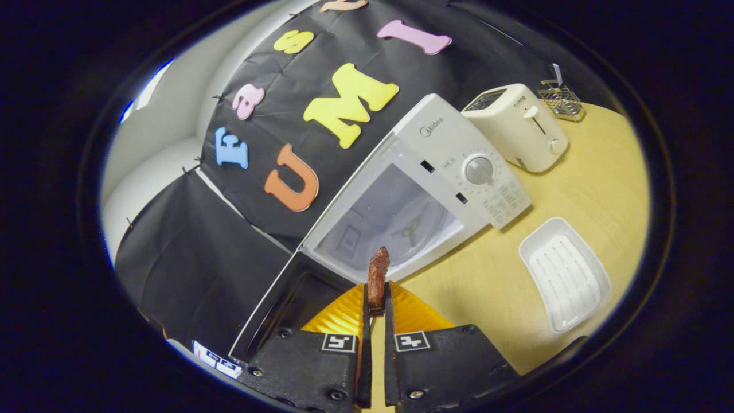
Input: Could you check which is nearer to the camera, point (456, 287) or the white microwave oven at pixel (453, 155)? Return JSON.
Output: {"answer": "white microwave oven at pixel (453, 155)"}
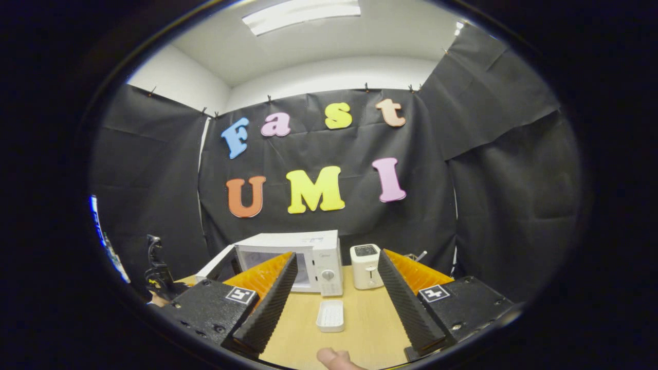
Input: Could you check which is nearer to the camera, the white toaster at pixel (366, 266) or point (369, 311)? Return JSON.
Output: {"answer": "point (369, 311)"}
